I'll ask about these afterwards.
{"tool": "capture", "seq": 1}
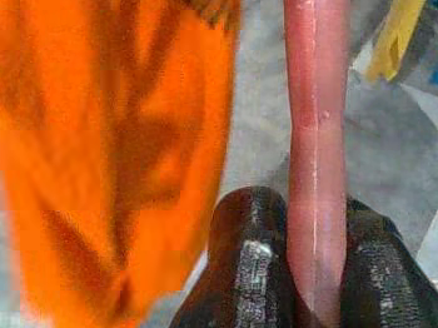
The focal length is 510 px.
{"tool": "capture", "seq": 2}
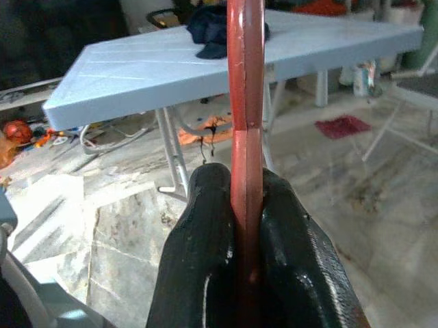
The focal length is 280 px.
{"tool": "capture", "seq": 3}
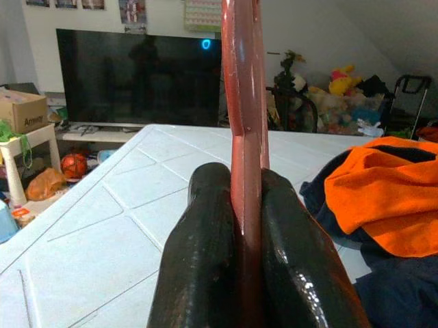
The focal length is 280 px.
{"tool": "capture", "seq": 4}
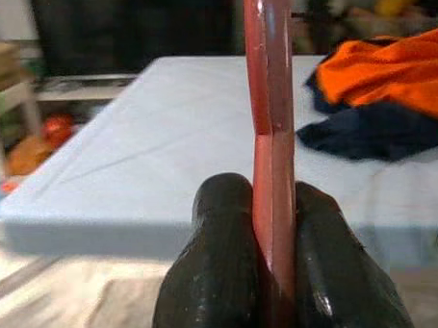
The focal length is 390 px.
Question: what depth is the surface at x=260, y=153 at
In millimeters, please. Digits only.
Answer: 78

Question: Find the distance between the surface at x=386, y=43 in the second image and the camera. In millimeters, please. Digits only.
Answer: 577

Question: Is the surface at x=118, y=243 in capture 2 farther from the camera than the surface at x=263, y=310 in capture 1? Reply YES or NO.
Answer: YES

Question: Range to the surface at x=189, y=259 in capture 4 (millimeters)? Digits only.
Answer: 64

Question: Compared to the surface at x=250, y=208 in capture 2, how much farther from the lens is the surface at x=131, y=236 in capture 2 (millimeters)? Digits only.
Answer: 1080

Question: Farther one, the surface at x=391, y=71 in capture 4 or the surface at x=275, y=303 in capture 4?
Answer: surface at x=391, y=71 in capture 4

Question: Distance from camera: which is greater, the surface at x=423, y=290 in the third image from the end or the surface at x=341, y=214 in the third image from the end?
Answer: surface at x=341, y=214 in the third image from the end

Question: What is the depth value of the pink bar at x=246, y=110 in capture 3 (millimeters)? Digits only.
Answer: 78

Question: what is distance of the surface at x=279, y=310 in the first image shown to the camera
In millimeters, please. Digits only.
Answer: 64

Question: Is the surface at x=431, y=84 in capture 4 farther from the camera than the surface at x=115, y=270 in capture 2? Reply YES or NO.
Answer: NO

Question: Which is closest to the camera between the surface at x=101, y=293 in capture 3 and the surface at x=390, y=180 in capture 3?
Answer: surface at x=101, y=293 in capture 3

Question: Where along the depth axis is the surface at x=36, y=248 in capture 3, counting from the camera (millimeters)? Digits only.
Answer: 284

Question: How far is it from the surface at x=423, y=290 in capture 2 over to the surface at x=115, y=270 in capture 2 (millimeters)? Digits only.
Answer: 1029

